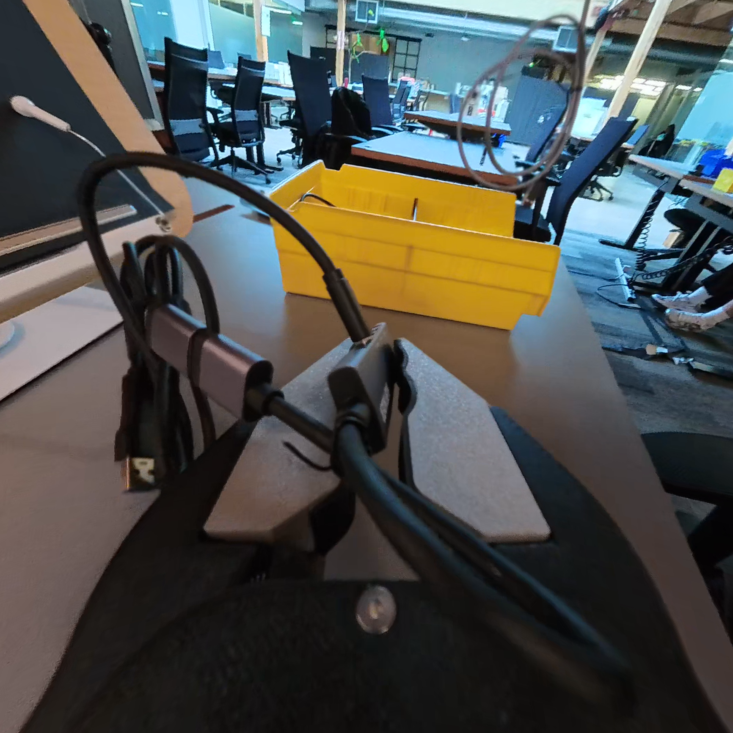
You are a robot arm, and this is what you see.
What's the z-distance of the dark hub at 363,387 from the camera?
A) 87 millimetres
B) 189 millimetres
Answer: A)
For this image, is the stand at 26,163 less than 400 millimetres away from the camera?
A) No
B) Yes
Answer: B)
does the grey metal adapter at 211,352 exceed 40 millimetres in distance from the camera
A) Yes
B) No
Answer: A)
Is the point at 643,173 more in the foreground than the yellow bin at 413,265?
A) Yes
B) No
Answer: B)
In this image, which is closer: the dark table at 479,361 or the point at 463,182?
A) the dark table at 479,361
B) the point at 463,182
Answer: A)
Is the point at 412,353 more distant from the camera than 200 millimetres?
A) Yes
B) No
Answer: B)
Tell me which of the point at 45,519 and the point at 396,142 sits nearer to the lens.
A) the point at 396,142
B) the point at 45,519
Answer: B)
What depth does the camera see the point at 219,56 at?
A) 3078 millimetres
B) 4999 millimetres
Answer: B)
